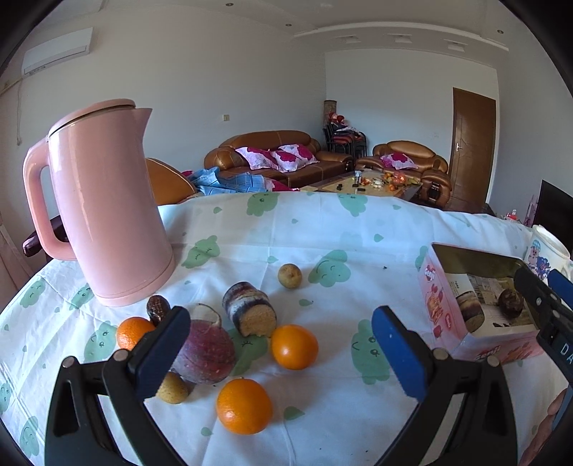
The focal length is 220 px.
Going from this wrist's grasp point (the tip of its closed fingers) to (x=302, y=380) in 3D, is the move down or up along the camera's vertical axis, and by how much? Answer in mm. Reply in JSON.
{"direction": "down", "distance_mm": 70}

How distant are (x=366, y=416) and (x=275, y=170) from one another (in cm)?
227.3

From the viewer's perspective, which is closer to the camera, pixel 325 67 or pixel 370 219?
pixel 370 219

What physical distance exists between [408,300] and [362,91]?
4.61 m

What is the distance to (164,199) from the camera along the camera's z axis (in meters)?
0.99

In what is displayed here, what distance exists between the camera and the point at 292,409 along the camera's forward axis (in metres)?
0.12

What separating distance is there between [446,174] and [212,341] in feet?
12.64

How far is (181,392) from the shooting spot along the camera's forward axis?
0.12 metres

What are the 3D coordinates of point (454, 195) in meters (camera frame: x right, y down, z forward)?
(3.287, -0.936, 3.089)

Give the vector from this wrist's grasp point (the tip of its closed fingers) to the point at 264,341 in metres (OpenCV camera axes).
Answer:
(-0.014, 0.051, 0.052)

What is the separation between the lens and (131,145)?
0.18m

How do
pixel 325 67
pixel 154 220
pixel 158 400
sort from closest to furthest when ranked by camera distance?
pixel 158 400
pixel 154 220
pixel 325 67

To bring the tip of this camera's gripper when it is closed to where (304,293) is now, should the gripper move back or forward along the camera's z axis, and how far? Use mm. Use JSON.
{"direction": "forward", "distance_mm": 106}

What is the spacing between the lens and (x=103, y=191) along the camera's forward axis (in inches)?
6.53

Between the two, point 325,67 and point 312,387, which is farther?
point 325,67

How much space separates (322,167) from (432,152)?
2.10 m

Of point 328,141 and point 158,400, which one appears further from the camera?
point 328,141

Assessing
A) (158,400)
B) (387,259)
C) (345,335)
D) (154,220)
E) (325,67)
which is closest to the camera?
(158,400)

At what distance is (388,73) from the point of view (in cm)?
280.8

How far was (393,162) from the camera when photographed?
2.87m

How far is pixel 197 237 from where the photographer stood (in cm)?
31.2

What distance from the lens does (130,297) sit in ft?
0.70

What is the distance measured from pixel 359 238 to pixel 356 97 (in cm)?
452.5

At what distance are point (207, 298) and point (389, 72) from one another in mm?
4715

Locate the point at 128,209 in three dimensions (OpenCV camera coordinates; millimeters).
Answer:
(-166, -39, 196)

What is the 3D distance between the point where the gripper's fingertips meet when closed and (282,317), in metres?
0.09

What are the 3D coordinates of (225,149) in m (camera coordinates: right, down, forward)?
(-0.646, -1.124, 2.357)
